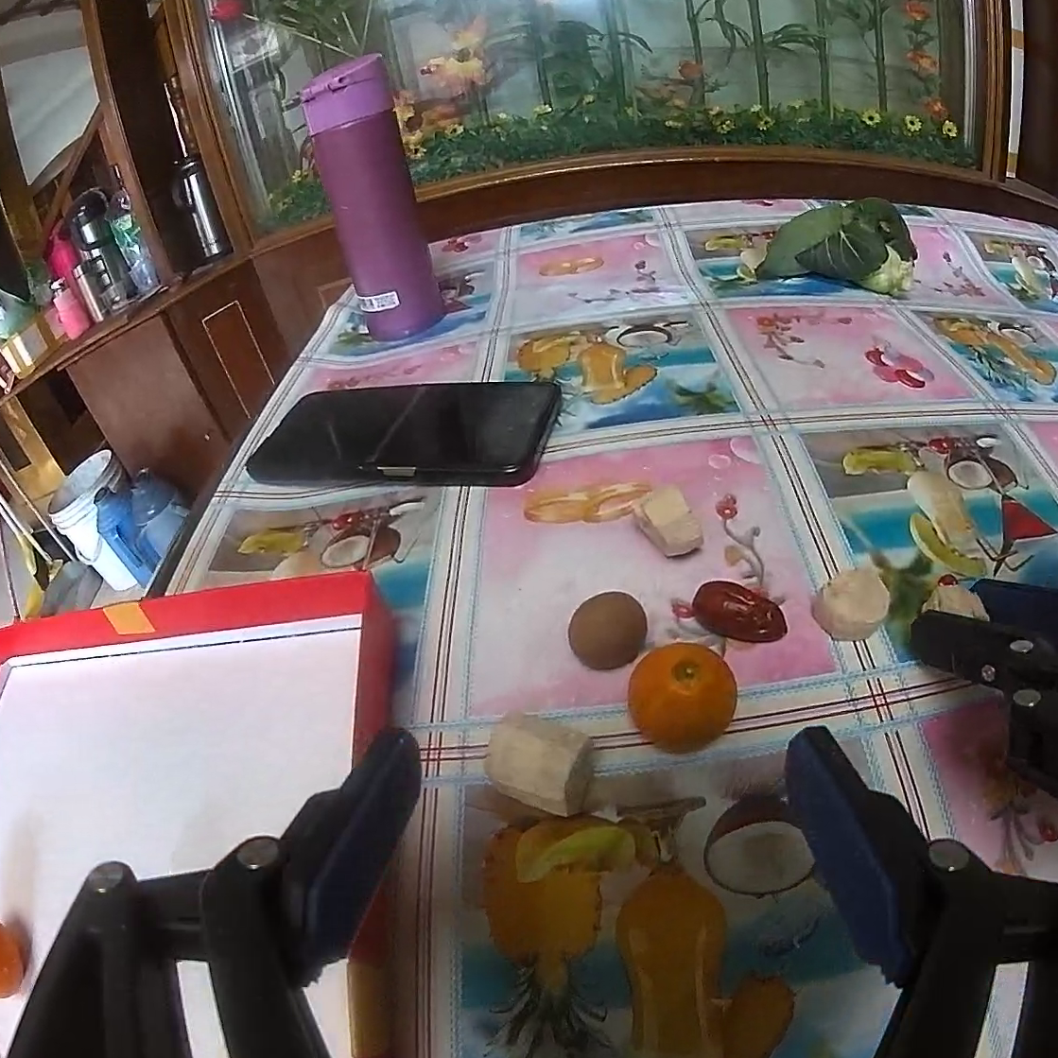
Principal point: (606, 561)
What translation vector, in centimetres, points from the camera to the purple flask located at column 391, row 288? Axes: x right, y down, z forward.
-15.1, -21.1, 36.3
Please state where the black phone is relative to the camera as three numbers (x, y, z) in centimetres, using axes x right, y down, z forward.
-6.6, -7.1, 27.1
